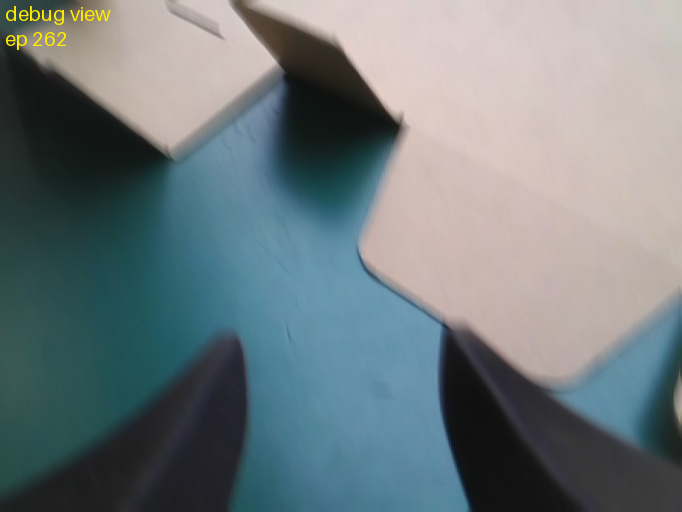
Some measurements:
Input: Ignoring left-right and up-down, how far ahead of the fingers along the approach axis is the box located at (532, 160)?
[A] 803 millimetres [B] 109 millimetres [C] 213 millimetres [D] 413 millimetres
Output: [C]
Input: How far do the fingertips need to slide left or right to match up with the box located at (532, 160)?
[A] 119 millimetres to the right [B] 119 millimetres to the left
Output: [A]
